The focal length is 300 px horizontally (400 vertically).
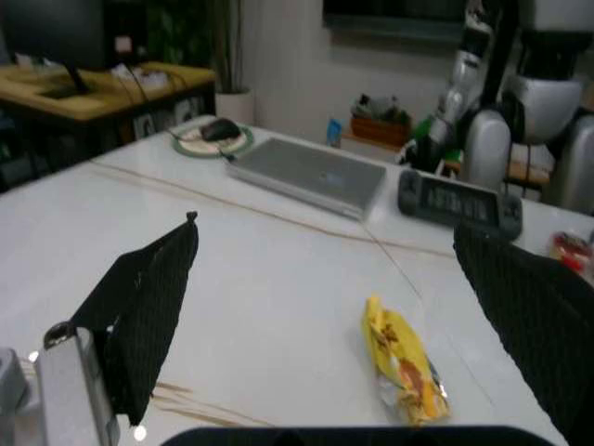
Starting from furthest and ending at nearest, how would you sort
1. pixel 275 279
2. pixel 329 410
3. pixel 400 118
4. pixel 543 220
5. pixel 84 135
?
pixel 400 118
pixel 84 135
pixel 543 220
pixel 275 279
pixel 329 410

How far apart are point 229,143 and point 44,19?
0.974 m

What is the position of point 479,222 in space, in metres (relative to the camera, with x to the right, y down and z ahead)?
(0.308, -0.001, 0.495)

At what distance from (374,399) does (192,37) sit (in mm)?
2516

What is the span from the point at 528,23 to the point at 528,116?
0.502 ft

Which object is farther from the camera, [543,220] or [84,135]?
[84,135]

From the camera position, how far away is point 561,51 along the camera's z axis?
2.168 feet

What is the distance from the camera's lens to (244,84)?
2.757 m

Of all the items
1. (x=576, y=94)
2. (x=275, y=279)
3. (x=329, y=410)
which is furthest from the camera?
(x=576, y=94)

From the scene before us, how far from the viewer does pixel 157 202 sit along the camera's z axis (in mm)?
561

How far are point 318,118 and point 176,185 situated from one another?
6.735 ft

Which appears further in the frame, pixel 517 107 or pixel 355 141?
pixel 355 141

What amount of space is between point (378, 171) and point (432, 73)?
172.2cm

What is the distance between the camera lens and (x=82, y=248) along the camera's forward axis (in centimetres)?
45.9

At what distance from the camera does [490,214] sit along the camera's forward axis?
1.664ft

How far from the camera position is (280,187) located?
23.24 inches

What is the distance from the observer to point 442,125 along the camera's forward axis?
0.779 m

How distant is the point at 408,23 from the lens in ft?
6.243

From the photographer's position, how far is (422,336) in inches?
14.12

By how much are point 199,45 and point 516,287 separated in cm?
268.3

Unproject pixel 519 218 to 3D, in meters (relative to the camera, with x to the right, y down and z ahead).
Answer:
(0.374, -0.005, 0.492)

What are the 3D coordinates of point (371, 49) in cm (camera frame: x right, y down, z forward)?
(56.0, -94.3, 216.5)

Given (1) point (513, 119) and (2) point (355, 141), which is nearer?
(1) point (513, 119)
